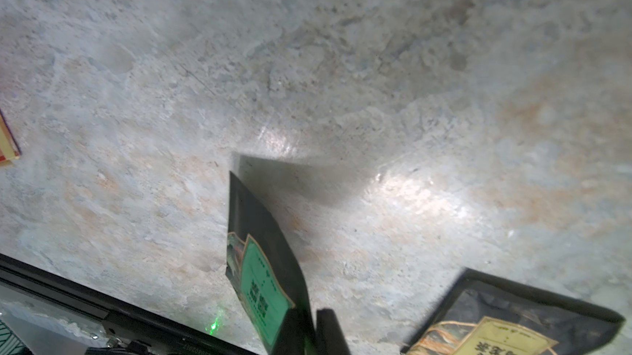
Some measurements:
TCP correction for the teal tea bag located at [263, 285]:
Left: 20 millimeters, then up: 4 millimeters.
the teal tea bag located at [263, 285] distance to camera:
105 millimeters.
